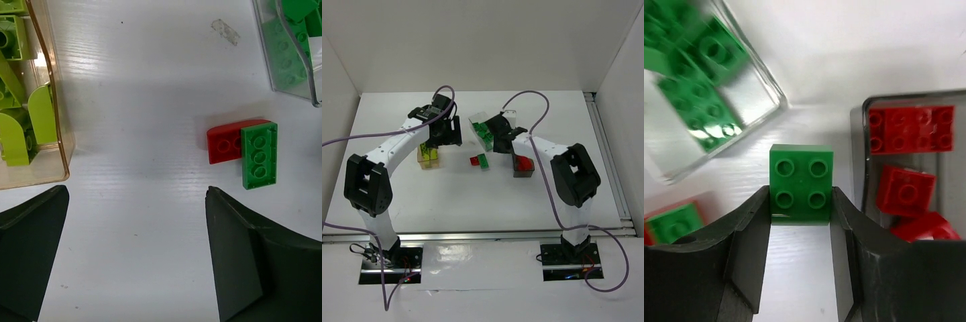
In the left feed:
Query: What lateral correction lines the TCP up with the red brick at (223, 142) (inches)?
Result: The left/right gap between the gripper fingers and the red brick at (223, 142) measures 3.3 in right.
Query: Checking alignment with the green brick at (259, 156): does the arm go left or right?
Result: To center on the green brick at (259, 156), the arm must translate right.
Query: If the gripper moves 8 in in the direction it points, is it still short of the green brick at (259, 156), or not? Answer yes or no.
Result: no
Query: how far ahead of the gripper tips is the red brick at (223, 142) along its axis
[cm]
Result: Only counting the approach direction, the red brick at (223, 142) is forward of the fingertip plane by 9.7 cm.
